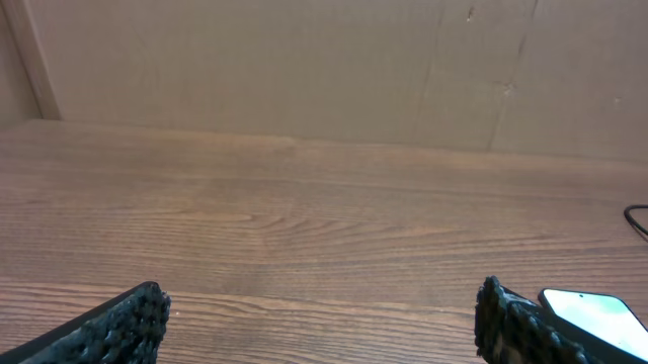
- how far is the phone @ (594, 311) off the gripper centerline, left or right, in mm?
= 246 right
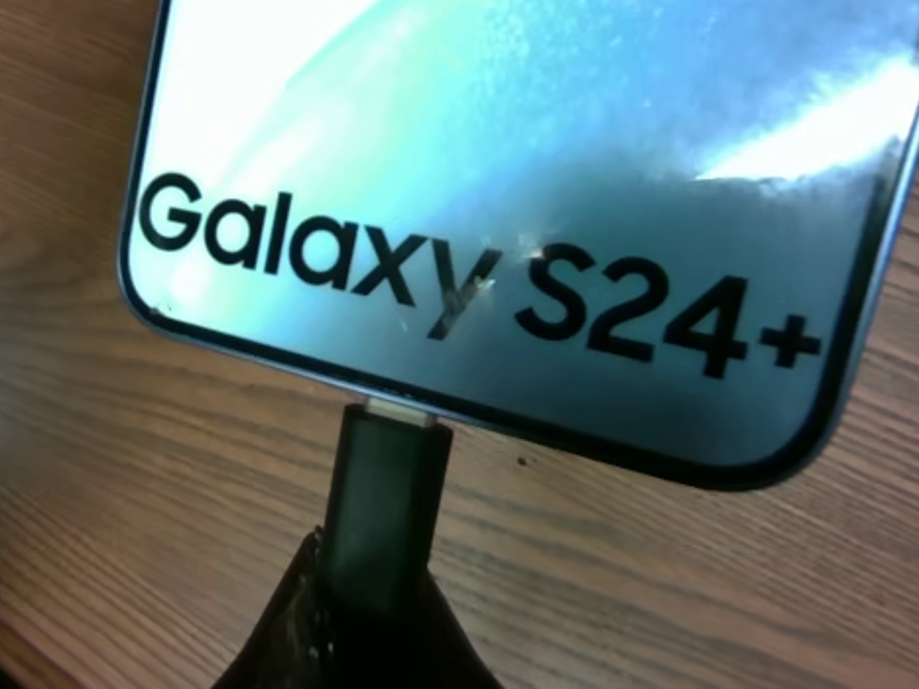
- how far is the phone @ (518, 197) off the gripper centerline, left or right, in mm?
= 14 right
